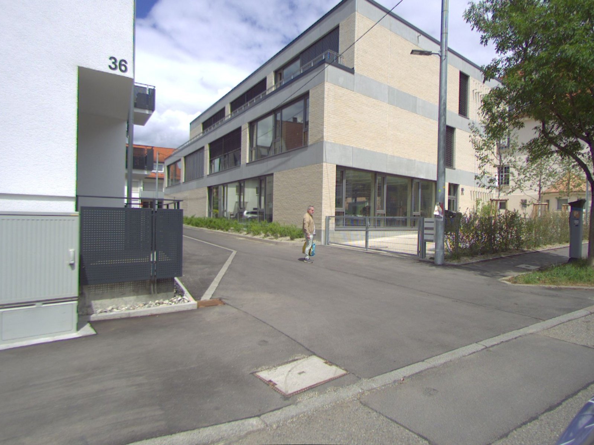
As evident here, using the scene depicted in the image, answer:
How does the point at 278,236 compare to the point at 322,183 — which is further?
the point at 278,236

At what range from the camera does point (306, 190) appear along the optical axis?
701 inches

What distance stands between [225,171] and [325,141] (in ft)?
42.2

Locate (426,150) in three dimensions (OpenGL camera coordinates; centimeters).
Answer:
(763, 410, -2159)

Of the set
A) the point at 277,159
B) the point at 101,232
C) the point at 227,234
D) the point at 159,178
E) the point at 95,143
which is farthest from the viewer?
the point at 159,178

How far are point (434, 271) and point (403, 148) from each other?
12163 mm

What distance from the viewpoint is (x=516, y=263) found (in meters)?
11.0

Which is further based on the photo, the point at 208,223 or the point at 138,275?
the point at 208,223

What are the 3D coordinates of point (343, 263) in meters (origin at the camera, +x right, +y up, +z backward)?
(1.38, -1.15, -10.85)

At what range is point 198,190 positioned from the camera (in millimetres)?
33562

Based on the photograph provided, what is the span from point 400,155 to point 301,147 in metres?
5.80

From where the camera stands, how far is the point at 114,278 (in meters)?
5.19

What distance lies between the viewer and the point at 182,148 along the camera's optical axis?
38907 mm

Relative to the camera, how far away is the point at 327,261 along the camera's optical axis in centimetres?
1106

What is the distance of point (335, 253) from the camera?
516 inches

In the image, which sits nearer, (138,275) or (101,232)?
(101,232)

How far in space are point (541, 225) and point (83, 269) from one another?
16762 mm

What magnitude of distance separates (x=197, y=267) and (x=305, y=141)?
10.6 meters

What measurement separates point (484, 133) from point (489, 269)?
25.1 feet

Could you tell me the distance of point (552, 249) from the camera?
48.1ft

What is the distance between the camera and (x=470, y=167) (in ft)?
81.9

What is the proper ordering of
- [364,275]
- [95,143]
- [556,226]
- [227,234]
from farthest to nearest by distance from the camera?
[227,234], [556,226], [364,275], [95,143]

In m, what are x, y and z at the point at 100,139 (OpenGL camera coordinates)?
(-3.80, 1.56, -7.21)
